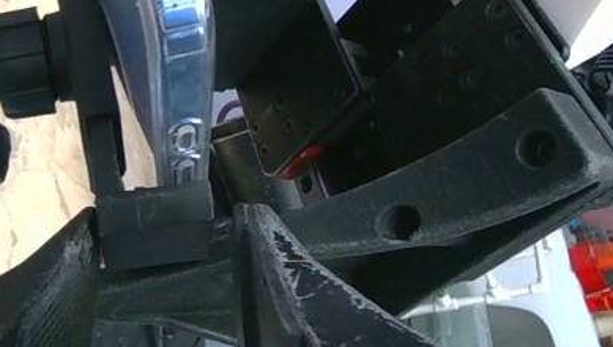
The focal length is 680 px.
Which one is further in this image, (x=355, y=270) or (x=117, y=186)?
(x=355, y=270)

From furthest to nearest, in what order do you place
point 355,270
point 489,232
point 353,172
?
1. point 353,172
2. point 355,270
3. point 489,232

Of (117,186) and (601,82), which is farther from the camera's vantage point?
(601,82)

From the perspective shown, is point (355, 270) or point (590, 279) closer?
point (355, 270)

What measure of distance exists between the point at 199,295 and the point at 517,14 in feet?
0.34

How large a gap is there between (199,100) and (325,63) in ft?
0.34

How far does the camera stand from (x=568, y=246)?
2838 millimetres

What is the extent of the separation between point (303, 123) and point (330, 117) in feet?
0.04

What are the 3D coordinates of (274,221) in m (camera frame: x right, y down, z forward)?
(-0.007, 0.009, 0.136)

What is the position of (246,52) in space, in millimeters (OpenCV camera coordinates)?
(-21, -41, 229)

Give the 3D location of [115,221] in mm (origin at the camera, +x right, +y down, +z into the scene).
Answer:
(-38, 9, 131)

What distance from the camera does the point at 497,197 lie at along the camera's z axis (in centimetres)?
15.0

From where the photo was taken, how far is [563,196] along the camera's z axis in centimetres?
14.8

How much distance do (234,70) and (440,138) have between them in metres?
0.08

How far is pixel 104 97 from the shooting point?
0.14m

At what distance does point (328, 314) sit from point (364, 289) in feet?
0.32

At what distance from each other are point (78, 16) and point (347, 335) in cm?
10.1

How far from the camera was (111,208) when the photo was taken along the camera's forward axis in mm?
131

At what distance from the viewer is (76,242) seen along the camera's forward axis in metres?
0.12

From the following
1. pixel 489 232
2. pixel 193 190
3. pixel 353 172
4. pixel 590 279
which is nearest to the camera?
pixel 193 190

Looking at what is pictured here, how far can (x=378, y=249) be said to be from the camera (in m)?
0.16

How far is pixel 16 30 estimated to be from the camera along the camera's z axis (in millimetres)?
149

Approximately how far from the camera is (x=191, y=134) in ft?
0.40
